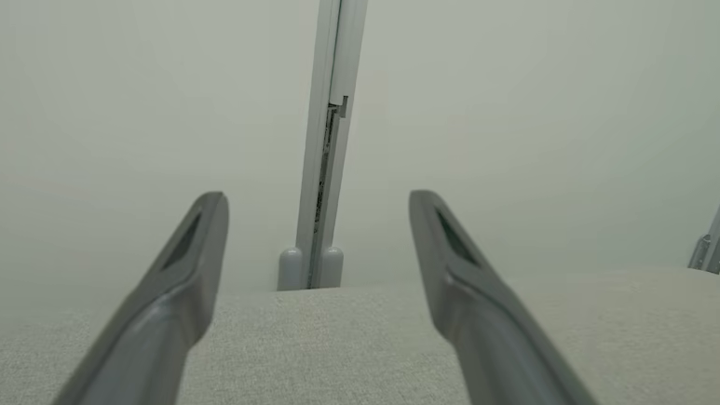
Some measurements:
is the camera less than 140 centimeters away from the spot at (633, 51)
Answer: Yep
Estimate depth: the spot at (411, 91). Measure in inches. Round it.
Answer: 25 inches from the camera.
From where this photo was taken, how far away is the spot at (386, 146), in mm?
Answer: Roughly 649 millimeters.
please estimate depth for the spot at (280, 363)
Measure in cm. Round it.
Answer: Around 33 centimeters.
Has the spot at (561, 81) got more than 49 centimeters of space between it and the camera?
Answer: Yep
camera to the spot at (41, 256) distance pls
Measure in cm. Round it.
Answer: Close to 57 centimeters.
